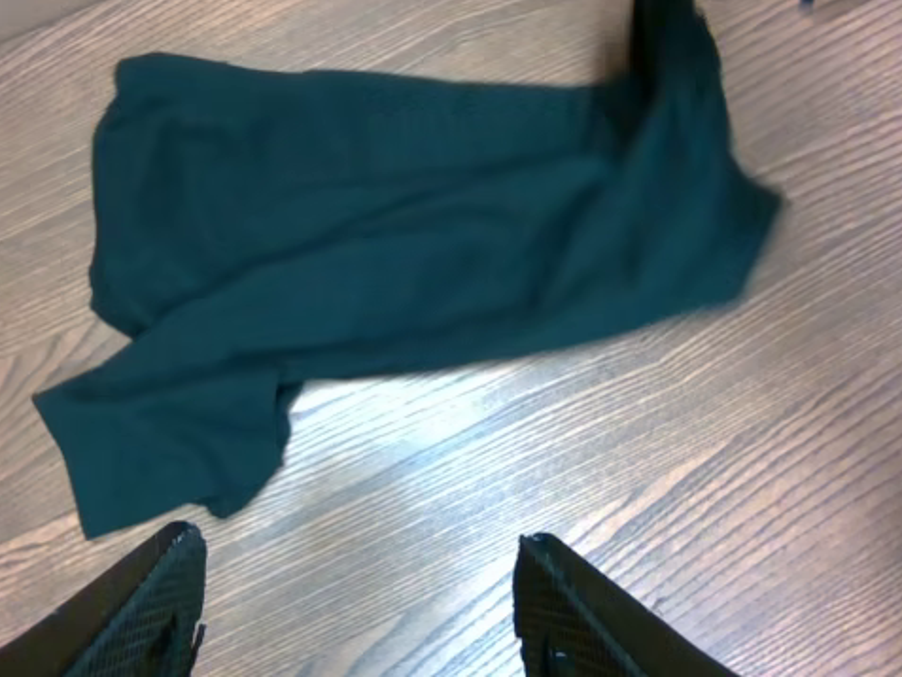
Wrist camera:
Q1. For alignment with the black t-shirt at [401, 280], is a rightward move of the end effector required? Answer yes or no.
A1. yes

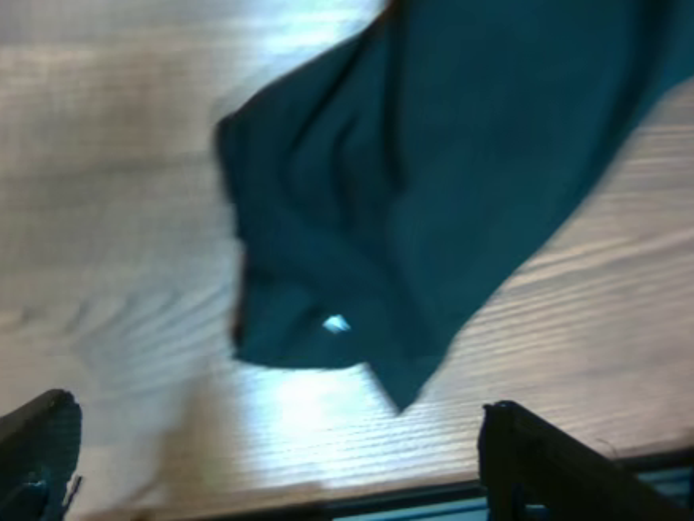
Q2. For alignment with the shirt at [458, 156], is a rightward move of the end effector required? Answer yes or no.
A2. yes

